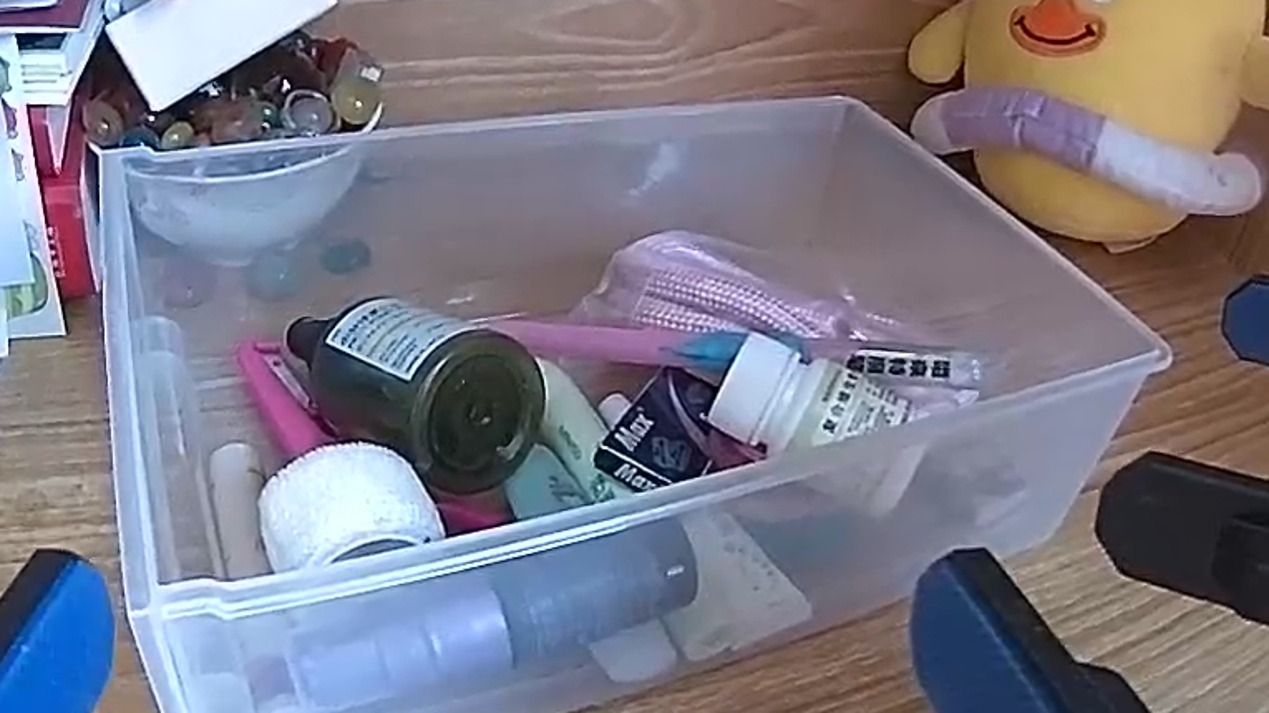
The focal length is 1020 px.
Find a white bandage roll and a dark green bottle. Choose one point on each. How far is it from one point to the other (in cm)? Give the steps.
White bandage roll: pixel (350, 509), depth ≈ 20.6 cm
Dark green bottle: pixel (433, 377), depth ≈ 23.7 cm
Gap in the image plane ≈ 2.9 cm
Depth gap = 23.7 - 20.6 = 3.1 cm
Distance = √(gap in the image plane² + depth gap²) = √(2.9² + 3.1²) = 4.2 cm
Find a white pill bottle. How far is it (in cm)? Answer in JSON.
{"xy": [807, 393], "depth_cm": 23.0}
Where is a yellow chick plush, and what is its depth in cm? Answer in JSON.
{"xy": [1113, 37], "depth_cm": 36.1}
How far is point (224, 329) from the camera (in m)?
0.320
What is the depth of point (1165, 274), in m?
0.414
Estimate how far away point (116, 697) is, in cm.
21.3
